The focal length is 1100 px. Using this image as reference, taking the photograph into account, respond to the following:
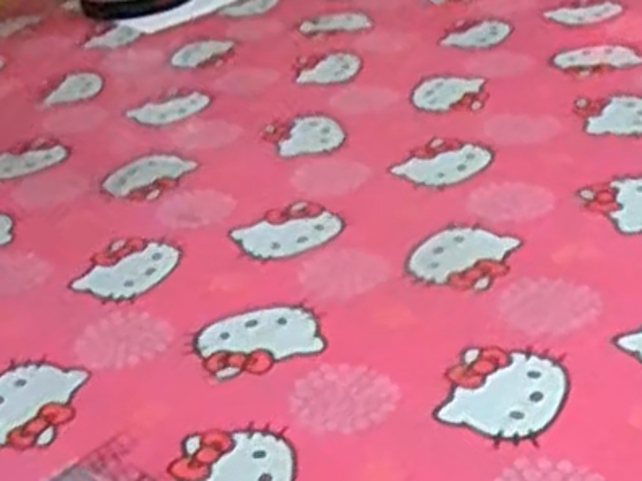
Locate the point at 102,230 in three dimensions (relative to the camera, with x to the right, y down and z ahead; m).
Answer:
(-0.176, -0.008, 0.894)

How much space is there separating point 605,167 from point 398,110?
8.67 inches

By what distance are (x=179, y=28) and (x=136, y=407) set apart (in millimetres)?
764

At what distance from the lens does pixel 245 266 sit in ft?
2.699

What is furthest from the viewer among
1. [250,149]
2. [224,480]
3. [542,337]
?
[250,149]

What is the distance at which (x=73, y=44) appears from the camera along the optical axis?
128.9 cm

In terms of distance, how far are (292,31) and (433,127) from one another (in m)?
0.347

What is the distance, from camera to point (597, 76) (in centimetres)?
103.6

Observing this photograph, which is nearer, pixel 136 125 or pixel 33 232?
pixel 33 232

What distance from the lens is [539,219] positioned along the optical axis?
0.821m

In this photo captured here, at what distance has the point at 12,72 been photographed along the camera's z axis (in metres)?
1.249

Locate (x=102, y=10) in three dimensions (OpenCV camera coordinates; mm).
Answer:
(-272, -288, 1380)

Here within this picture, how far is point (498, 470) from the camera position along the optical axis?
23.49 inches

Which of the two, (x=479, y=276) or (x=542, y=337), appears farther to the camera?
(x=479, y=276)

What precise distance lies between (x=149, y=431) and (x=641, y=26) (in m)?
0.717

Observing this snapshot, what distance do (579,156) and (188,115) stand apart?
0.392 m

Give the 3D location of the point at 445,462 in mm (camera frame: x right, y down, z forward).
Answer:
(68, 122, 607)

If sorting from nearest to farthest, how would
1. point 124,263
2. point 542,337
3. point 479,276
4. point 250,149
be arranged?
point 542,337, point 479,276, point 124,263, point 250,149

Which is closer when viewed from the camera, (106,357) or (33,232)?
(106,357)

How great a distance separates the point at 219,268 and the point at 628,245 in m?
0.296

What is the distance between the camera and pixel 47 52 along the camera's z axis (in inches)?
50.23

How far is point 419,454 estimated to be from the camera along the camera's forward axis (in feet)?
2.026

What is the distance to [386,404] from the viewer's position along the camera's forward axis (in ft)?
2.162
